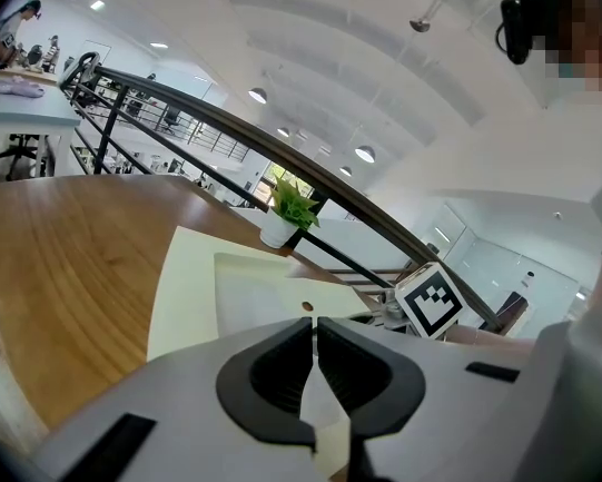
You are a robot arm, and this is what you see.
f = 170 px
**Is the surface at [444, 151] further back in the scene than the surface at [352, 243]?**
yes

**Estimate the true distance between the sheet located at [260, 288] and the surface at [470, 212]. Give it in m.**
4.13

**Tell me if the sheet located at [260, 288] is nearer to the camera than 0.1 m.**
no

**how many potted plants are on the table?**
Just one.

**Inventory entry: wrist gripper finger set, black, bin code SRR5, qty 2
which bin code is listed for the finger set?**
The finger set is listed under bin code SRR5.

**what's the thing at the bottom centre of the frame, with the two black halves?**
It's the gripper's own pair of black ribbed fingers.

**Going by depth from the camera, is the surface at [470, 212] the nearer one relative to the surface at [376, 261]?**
no

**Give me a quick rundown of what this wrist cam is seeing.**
The gripper is over a brown wooden tabletop with pale yellow paper, a potted plant and a black-and-white marker on it. Behind that is a dark railing, and the room is a bright white space with a curved ceiling and hanging lamps. The view is tilted and wide-angle.

